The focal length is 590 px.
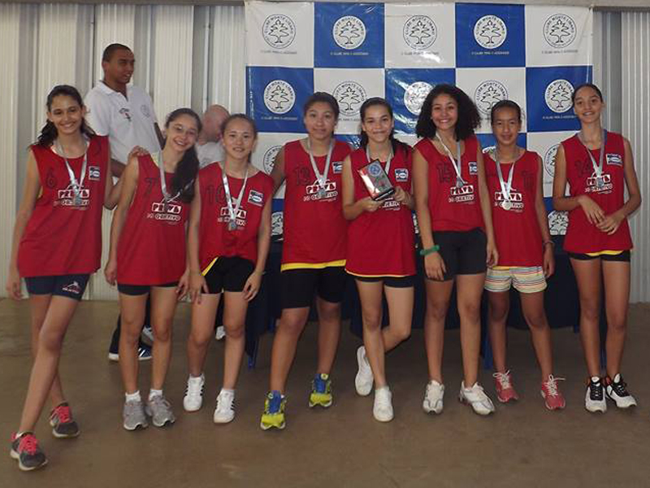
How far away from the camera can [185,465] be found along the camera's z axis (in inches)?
78.7

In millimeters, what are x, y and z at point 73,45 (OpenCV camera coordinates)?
(-2011, -1582, 4742)

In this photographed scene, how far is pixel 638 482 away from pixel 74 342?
3.01 m

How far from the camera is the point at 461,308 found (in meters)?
2.44

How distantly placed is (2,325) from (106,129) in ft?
5.40

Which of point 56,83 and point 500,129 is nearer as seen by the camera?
point 500,129

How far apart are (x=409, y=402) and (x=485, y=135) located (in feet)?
7.59

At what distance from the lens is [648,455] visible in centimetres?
207

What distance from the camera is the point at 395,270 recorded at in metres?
2.29

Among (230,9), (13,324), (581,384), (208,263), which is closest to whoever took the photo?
(208,263)

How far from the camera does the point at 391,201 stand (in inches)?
90.7

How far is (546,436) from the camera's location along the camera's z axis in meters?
2.23

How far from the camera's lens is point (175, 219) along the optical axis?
227 centimetres

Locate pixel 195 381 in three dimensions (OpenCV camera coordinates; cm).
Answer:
(-54, 58, 248)

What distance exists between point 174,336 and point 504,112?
2.41 metres

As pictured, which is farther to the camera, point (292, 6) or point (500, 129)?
point (292, 6)

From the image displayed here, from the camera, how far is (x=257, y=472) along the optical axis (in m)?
1.95

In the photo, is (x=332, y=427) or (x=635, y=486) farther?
(x=332, y=427)

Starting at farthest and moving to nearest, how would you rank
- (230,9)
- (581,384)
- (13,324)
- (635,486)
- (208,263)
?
(230,9) > (13,324) > (581,384) > (208,263) > (635,486)

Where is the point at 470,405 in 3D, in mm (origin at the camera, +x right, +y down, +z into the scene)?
(620, 685, 2520)

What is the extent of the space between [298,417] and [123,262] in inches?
36.7

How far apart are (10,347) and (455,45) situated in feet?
11.3

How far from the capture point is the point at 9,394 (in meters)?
2.66
